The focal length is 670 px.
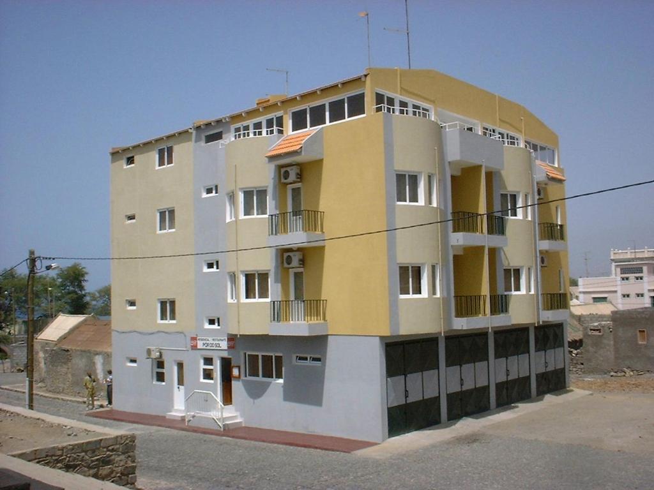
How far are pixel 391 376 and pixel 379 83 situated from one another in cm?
844

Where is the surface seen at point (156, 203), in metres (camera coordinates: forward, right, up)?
(26.31, -6.67, 1.63)

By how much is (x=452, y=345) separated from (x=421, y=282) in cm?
312

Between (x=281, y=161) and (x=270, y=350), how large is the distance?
6027mm

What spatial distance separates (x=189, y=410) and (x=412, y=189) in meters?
11.2

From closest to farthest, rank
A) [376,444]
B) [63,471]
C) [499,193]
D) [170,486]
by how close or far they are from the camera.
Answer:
1. [63,471]
2. [170,486]
3. [376,444]
4. [499,193]

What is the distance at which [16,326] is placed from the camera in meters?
78.6

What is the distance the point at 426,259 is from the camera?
763 inches

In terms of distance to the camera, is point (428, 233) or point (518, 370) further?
point (518, 370)

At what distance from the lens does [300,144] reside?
1991 cm

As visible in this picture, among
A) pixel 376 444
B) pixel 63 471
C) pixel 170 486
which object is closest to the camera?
pixel 63 471

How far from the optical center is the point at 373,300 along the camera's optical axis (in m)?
18.8

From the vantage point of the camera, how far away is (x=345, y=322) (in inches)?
767

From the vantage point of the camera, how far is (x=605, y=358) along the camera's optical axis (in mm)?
30859

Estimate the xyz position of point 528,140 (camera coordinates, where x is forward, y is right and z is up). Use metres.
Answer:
(26.81, 8.02, 4.15)

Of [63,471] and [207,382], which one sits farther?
[207,382]

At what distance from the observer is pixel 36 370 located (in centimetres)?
3884

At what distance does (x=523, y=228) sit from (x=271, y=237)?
8.81m

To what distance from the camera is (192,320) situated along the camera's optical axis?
24547 millimetres

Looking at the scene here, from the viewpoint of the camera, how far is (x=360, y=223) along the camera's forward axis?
1931 centimetres

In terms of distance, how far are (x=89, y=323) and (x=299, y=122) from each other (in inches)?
787

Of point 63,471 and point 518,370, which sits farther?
point 518,370

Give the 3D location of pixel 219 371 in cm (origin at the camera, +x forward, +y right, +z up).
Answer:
(2341, -374, -438)
